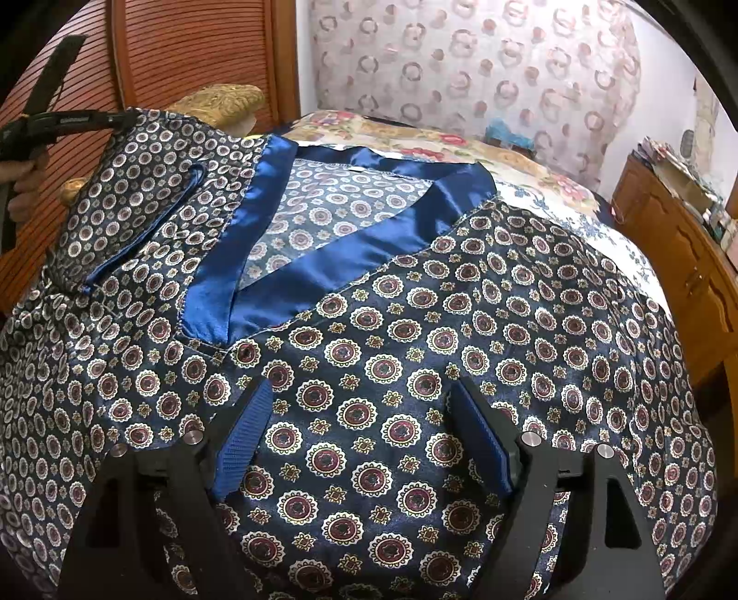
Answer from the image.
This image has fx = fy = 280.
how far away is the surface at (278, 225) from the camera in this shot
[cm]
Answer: Somewhere near 18.9 centimeters.
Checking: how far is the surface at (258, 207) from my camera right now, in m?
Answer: The surface at (258, 207) sits about 0.206 meters away.
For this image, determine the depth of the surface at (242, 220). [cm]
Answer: Maybe 19.4 centimeters.
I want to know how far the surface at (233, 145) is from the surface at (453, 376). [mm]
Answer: Roughly 320 millimeters.
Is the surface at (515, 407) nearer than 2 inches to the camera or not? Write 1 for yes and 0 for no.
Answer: 0
